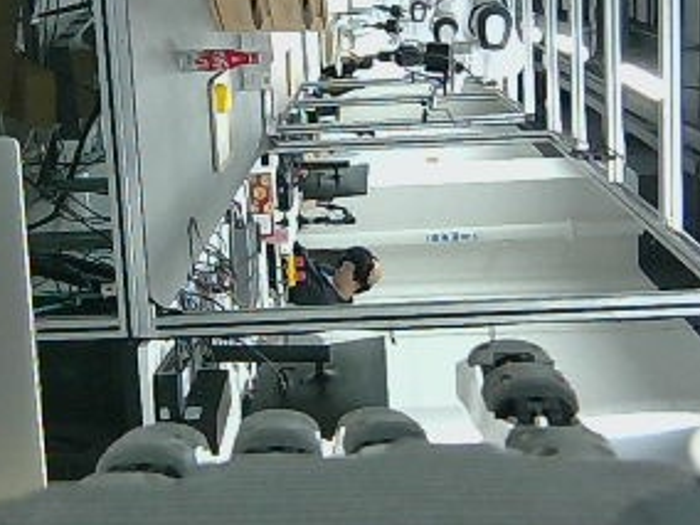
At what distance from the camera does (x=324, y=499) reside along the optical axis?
0.101 m

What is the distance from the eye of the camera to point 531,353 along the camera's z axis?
20.1 centimetres

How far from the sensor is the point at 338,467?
0.353 ft

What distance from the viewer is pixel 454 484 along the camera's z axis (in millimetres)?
102

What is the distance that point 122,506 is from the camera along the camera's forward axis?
102 millimetres

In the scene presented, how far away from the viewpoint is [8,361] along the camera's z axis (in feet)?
2.774

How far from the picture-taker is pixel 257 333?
1.867 m
